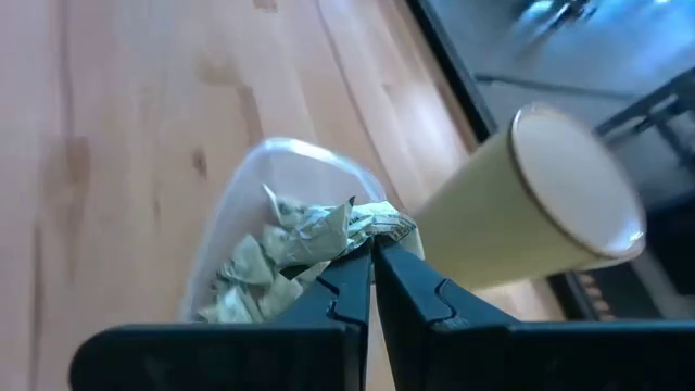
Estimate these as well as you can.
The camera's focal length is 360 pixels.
Edge to edge, how wide is the cup? Round it. Answer in a sentence.

The true width of the cup is 0.09 m.

